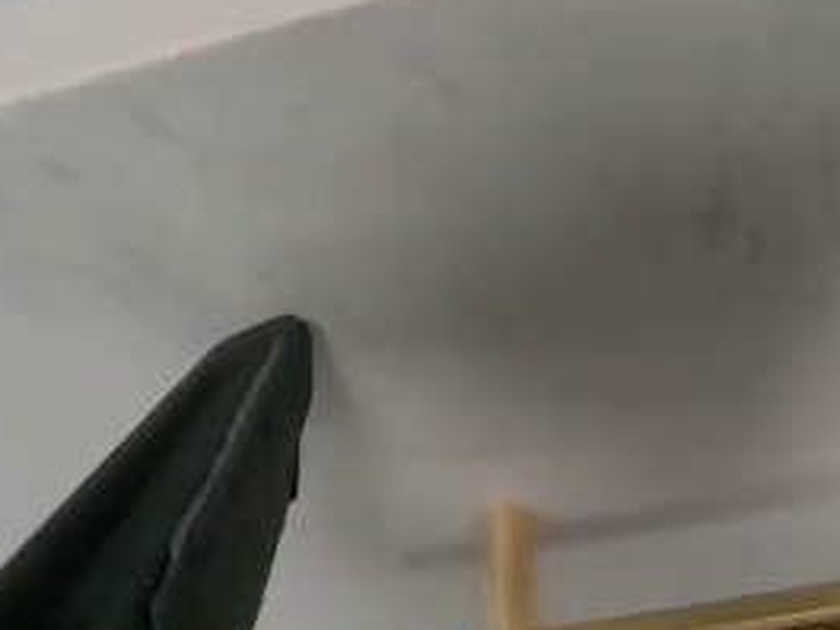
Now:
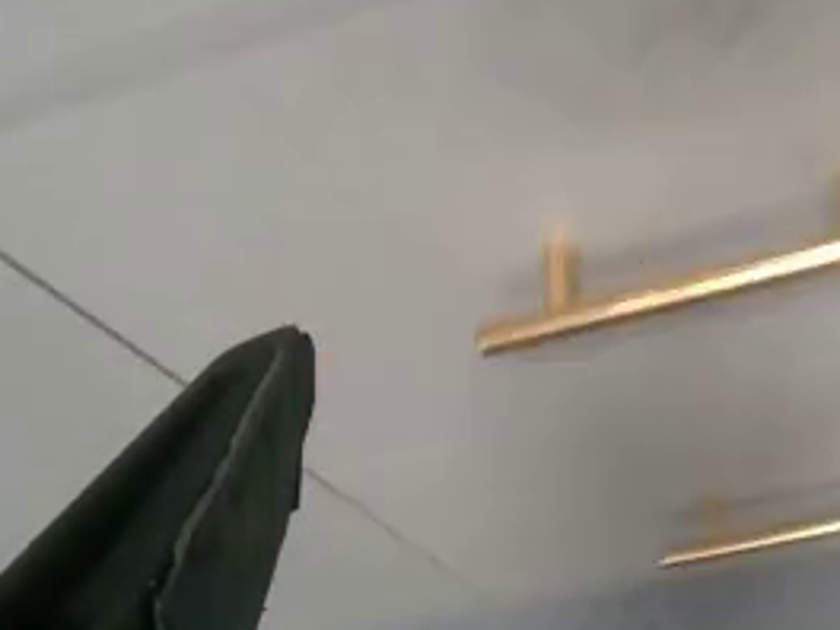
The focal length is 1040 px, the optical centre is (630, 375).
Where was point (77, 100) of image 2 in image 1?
out of view
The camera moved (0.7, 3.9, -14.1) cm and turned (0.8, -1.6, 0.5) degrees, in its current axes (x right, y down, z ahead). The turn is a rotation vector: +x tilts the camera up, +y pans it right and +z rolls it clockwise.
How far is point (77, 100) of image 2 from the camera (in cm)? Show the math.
Same point in image 1: out of view, so can't triangulate
Estimated depth ≈ 26.5 cm
